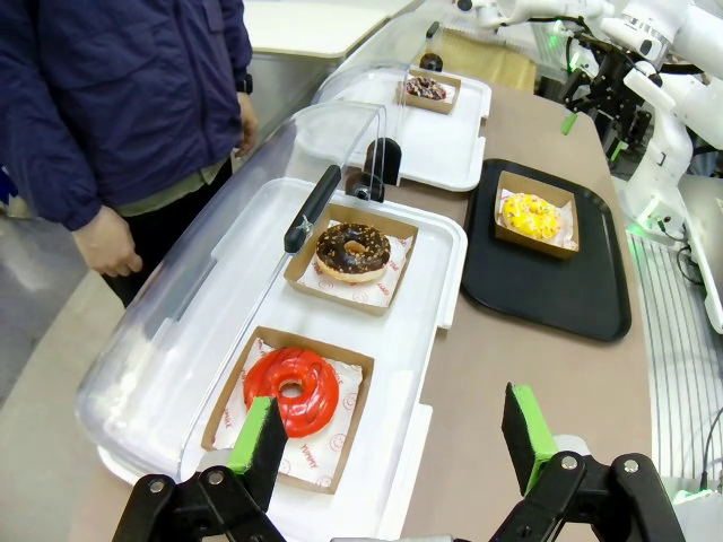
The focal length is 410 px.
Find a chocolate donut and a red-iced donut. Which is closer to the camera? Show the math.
Chocolate donut: pixel (353, 251), depth ≈ 50.8 cm
Red-iced donut: pixel (282, 367), depth ≈ 38.7 cm
Comparison: 38.7 < 50.8
Closer: red-iced donut
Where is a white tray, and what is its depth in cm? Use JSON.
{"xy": [398, 338], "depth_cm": 46.0}
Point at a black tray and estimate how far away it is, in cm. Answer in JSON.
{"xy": [576, 294], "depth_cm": 52.7}
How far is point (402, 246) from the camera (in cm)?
54.2
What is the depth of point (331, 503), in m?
0.340
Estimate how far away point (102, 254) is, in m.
0.450
